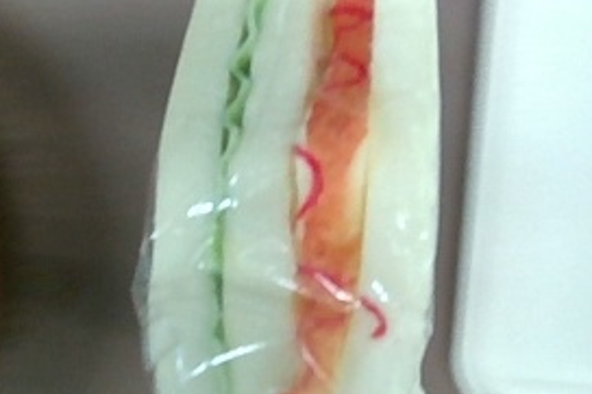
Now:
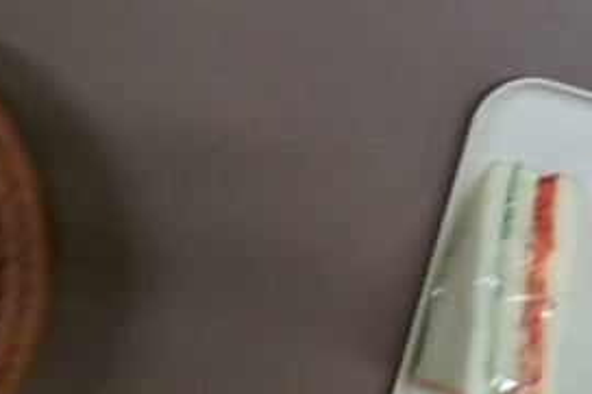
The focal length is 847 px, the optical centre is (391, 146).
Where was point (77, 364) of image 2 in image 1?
[68, 311]
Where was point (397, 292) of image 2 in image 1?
hidden
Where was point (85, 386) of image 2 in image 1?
[85, 335]
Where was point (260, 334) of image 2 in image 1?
hidden
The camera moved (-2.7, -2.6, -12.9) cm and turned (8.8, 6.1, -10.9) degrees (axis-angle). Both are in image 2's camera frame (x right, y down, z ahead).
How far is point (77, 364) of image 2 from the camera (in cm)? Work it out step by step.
Same point in image 1: (68, 311)
Lens distortion: small
Without the rotation = (68, 311) rotated by (-8.8, -6.1, 10.9) degrees = (-96, 383)
Shift in x = -96 − 77 = -173 px
Pixels from centre = -96 − 391 = -487 px
Depth = (focal length × move right − pixels from centre × move ahead) ÷ shift = (847 × (-2.7) − (-487) × (-12.9)) ÷ (-173) = (-2286.9 − 6282.3) ÷ (-173) = -8569.2 ÷ (-173) = 49.5 cm
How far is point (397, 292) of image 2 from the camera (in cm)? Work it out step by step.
Same point in image 1: hidden, so can't triangulate
Depth ≈ 49.2 cm
